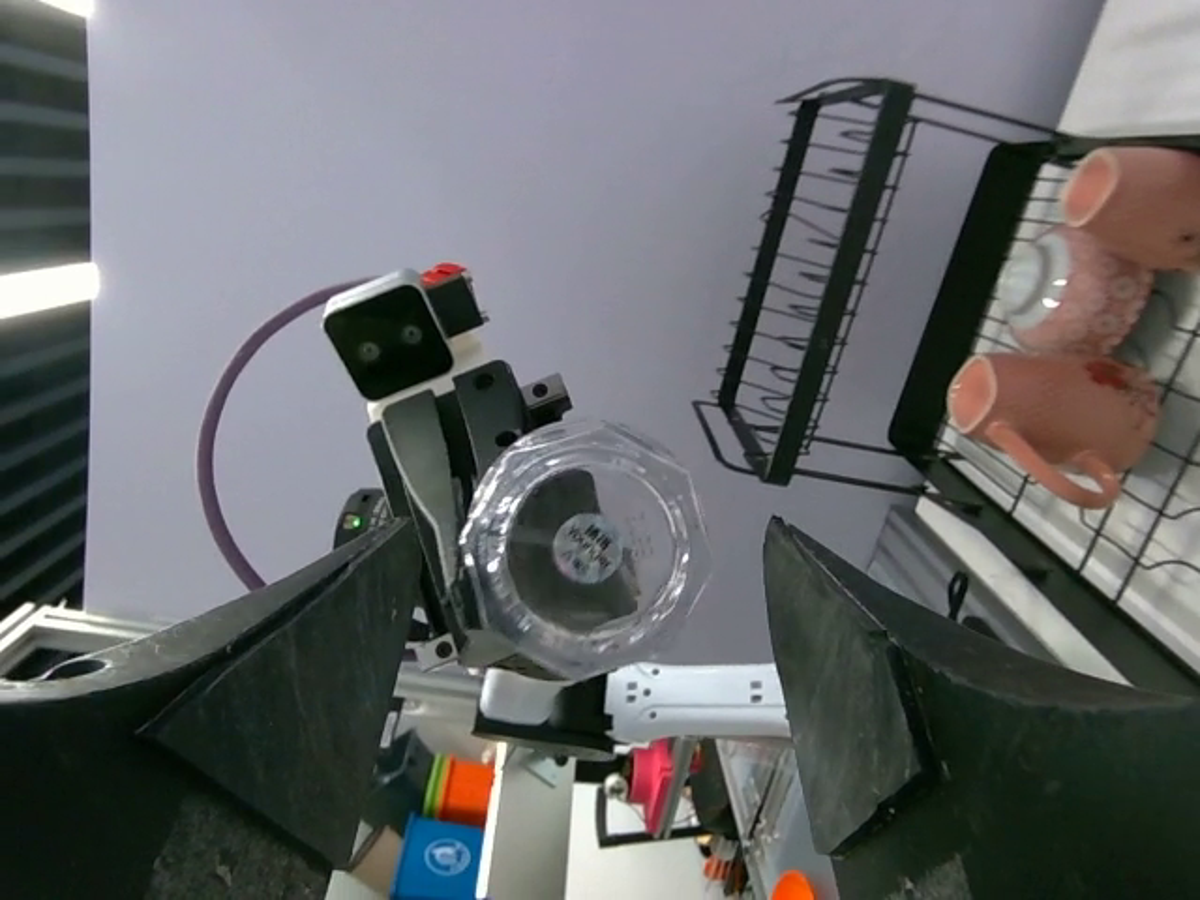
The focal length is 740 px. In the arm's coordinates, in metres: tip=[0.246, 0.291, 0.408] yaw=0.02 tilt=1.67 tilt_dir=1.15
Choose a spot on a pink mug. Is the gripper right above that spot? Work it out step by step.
Pink mug: pixel (1080, 413)
Spot straight below the gripper: (588, 537)
Offset right in the image ≈ -0.028 m (measured in the arm's xy plane; from this camera angle, the point appears right of the landing spot)
Offset up in the image ≈ 0.305 m
Image right, in the arm's axes = (cos(yaw), sin(yaw)) = (cos(0.02), sin(0.02)) = (1.000, 0.020)
Image up, in the arm's axes = (-sin(yaw), cos(yaw)) = (-0.020, 1.000)
Move = offset right × image right + offset up × image up = -0.028 × (1.000, 0.020) + 0.305 × (-0.020, 1.000) = (-0.034, 0.304) m
New position = tip + move = (0.246, 0.291) + (-0.034, 0.304) = (0.212, 0.595) m
Length of the move = √((-0.034)² + 0.304²) = 0.306 m
Lined up (within 0.02 m)? 0.306 ≥ 0.02, so no
